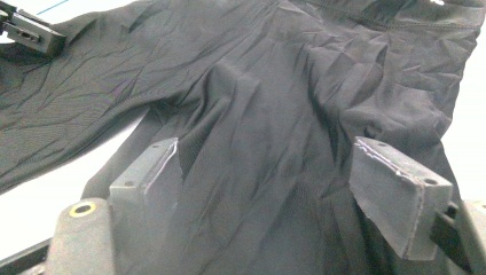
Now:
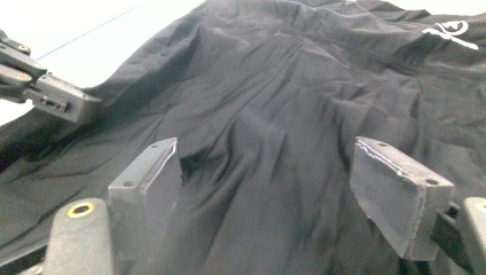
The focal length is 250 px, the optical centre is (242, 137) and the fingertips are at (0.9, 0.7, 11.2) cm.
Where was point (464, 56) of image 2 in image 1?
[432, 12]
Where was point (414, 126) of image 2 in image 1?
[379, 71]
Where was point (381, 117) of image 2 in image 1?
[349, 63]
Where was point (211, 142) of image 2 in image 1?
[187, 88]
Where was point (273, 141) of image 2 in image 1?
[248, 88]
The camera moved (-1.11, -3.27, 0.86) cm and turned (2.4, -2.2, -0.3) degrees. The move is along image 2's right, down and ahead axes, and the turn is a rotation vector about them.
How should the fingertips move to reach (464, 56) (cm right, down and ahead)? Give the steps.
Same point in image 1: (432, 12)
Lens distortion: small
Corrected for the turn = (432, 12) rotated by (-2.4, 2.2, 0.3) degrees = (444, 22)
Shift in y = 22 - 56 = -34 px
Pixels from centre = 22 - 137 = -115 px
Depth = (focal length · move down - pixels from centre · move ahead) / shift = (250 · (-3.27) - (-115) · 0.86) / (-34) = (-817.5 - (-98.9)) / (-34) = -718.6 / (-34) = 21.1 cm
Right of the camera ≈ 18.9 cm
Down from the camera ≈ -6.9 cm
From the fingertips = (right, down, depth) - fingertips = (18.9, -6.9, 21.1) - (0.9, 0.7, 11.2) = (18.0, -7.6, 9.9) cm
Would the fingertips close on that exact spot? no
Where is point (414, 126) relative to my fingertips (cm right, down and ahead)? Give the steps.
Same point in image 1: (379, 71)
Lens distortion: small
Corrected for the turn = (379, 71) rotated by (-2.4, 2.2, 0.3) degrees = (391, 82)
Shift in y = 82 - 126 = -44 px
Pixels from centre = 82 - 137 = -55 px
Depth = (focal length · move down - pixels from centre · move ahead) / shift = (250 · (-3.27) - (-55) · 0.86) / (-44) = (-817.5 - (-47.3)) / (-44) = -770.2 / (-44) = 17.5 cm
Right of the camera = (x - centre x) · depth / focal length = (414 - 242) · 17.5 / 250 = 12.0 cm
Down from the camera = (y - centre y) · depth / focal length = (126 - 137) · 17.5 / 250 = -0.8 cm
From the fingertips = (right, down, depth) - fingertips = (12.0, -0.8, 17.5) - (0.9, 0.7, 11.2) = (11.1, -1.5, 6.3) cm
Would the fingertips close on that exact spot? no
